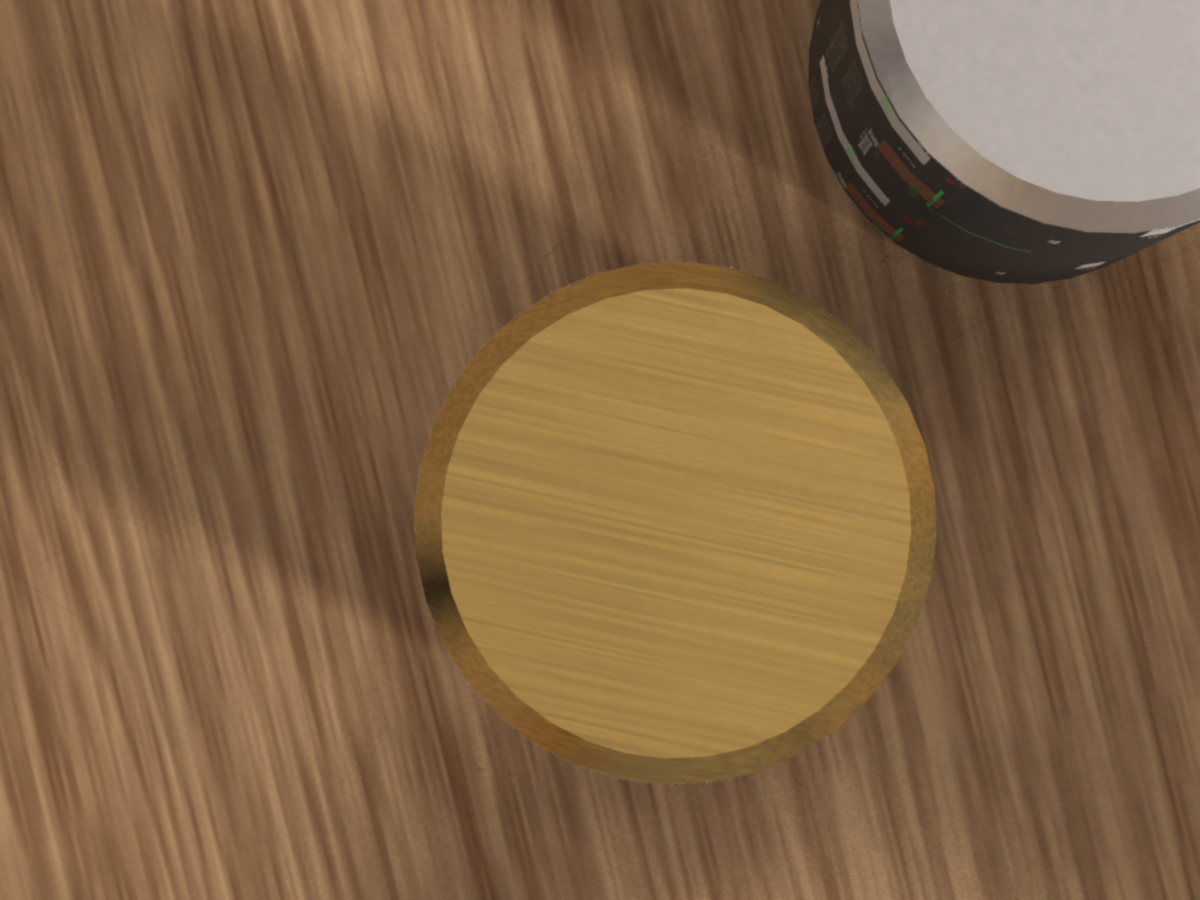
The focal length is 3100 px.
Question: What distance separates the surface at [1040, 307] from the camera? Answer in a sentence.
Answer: The camera sees the surface at [1040, 307] at a depth of 54.5 cm.

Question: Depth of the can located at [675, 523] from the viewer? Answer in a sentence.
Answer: The can located at [675, 523] has a depth from the camera of 43.5 cm.

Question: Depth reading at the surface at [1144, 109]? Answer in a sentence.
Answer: From the viewpoint of this photo, the surface at [1144, 109] is 43.6 cm away.

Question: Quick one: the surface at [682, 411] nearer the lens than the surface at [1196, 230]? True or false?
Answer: true

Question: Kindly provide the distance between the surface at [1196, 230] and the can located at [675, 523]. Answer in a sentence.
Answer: The direct distance between the surface at [1196, 230] and the can located at [675, 523] works out to 15.4 cm.

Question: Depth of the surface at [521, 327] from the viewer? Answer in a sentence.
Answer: From where the picture was taken, the surface at [521, 327] is about 43.7 cm away.

